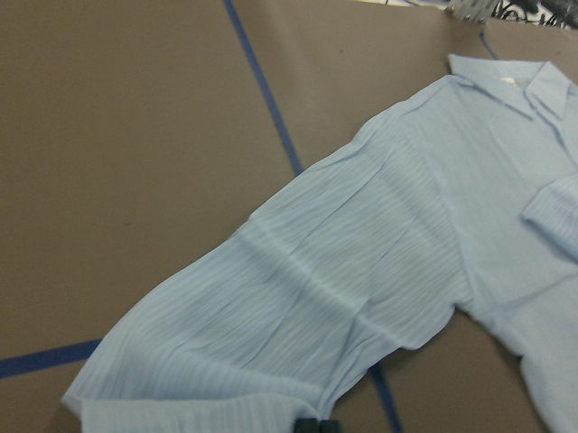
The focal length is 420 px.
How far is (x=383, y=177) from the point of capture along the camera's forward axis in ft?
1.295

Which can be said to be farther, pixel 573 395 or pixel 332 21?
pixel 332 21

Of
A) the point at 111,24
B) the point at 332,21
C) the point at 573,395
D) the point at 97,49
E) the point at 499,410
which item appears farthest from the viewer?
the point at 332,21

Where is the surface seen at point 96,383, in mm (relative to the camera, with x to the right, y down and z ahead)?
(-104, 89, 226)

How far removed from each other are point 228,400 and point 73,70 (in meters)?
0.296

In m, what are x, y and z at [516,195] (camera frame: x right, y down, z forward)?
(0.240, -0.025, 0.445)

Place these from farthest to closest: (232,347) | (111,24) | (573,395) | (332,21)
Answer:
1. (332,21)
2. (111,24)
3. (573,395)
4. (232,347)

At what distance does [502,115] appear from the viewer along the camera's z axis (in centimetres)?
53.5

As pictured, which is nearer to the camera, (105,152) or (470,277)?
(105,152)

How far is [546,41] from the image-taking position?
0.728 m

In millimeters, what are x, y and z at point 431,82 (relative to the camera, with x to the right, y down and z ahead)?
(177, -171, 525)

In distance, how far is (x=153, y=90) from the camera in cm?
36.7

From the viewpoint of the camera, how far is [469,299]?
344 mm

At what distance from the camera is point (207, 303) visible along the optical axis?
0.272 metres

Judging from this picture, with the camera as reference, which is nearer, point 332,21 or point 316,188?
point 316,188

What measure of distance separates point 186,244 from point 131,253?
1.43 inches

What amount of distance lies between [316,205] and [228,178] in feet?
0.248

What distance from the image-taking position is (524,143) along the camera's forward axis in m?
0.511

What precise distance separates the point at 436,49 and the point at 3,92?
51.7cm

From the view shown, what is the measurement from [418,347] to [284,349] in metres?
0.103

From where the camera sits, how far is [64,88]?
0.338m

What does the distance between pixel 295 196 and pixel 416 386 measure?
16.7 cm

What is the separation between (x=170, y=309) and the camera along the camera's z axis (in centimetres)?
26.2
